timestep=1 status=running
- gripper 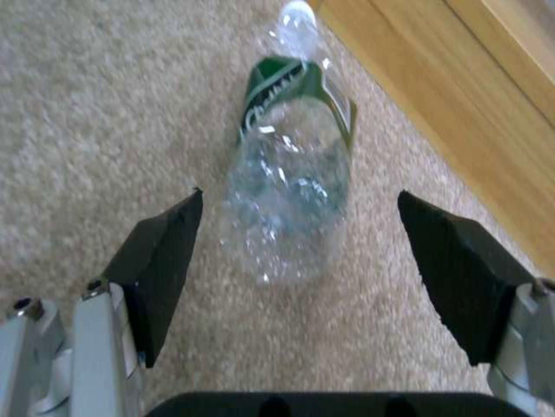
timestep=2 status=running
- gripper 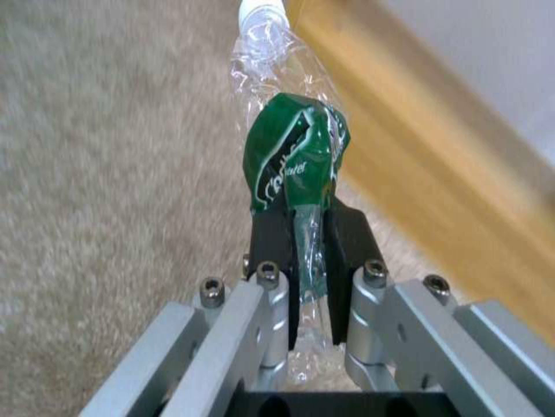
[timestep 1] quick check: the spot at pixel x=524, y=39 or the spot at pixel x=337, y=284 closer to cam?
The spot at pixel x=337, y=284.
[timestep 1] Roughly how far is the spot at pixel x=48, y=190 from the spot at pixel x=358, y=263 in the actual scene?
Estimated: 16.5 cm.
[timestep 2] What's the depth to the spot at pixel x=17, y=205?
The spot at pixel x=17, y=205 sits about 17.6 cm away.
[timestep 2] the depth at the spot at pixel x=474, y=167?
Looks like 32.7 cm.
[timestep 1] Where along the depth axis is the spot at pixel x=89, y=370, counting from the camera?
Roughly 5.7 cm from the viewpoint.
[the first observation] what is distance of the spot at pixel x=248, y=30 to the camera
The spot at pixel x=248, y=30 sits about 22.4 cm away.
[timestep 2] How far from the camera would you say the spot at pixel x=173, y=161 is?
Somewhere near 24.9 cm.
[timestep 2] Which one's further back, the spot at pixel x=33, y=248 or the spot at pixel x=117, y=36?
It would be the spot at pixel x=117, y=36.
